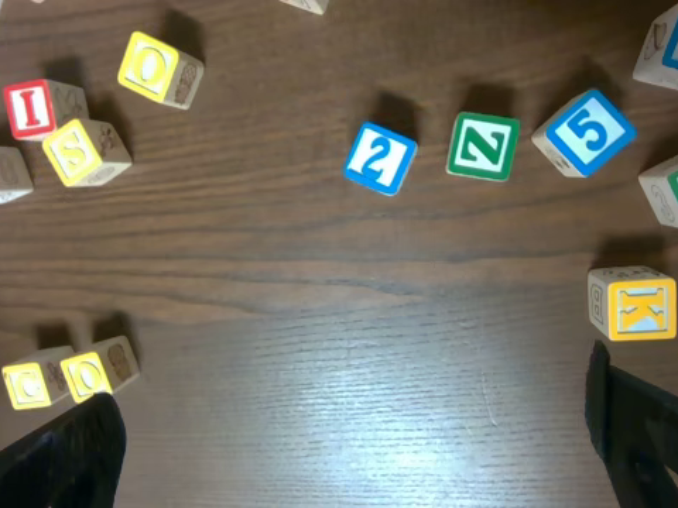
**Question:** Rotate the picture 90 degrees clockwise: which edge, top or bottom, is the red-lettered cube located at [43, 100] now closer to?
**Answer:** top

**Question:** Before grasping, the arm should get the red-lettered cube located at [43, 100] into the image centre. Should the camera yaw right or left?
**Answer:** left

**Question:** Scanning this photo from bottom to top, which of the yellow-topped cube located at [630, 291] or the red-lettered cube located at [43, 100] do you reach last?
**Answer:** the red-lettered cube

